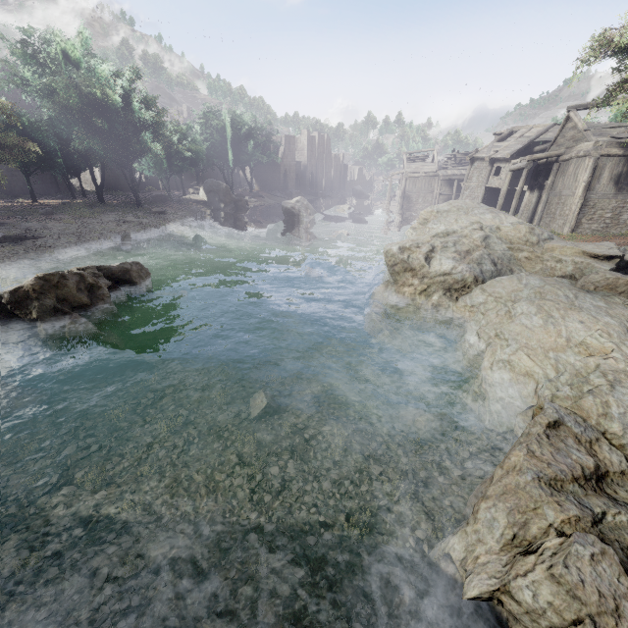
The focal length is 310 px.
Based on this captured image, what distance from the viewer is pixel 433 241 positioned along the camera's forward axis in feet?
42.3

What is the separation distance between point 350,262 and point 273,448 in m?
16.8

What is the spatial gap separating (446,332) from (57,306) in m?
12.8

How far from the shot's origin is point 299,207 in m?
36.8

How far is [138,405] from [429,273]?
10.3 m

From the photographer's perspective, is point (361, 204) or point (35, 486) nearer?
point (35, 486)

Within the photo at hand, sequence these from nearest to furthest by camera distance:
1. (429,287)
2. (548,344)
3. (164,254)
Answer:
(548,344) < (429,287) < (164,254)

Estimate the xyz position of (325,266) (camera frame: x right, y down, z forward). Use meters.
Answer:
(0.65, -2.75, 18.14)

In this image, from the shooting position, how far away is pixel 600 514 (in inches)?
150

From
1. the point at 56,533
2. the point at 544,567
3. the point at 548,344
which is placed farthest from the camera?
the point at 548,344

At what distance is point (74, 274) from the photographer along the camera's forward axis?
31.8 ft

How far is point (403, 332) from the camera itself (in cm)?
1105

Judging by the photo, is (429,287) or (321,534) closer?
(321,534)

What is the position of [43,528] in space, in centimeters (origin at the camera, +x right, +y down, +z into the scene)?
(-432, 342, 502)

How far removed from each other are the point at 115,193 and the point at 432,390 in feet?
146

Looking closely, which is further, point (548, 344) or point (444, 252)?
point (444, 252)

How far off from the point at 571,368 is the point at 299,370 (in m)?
6.41

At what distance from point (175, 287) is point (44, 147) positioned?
91.1ft

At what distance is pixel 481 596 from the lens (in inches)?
133

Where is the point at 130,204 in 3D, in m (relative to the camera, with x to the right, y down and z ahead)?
(-17.57, -10.45, 29.98)

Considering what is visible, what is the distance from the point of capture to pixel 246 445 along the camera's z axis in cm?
659

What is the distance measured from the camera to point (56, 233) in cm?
1880

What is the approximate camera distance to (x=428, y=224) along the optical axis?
79.7ft
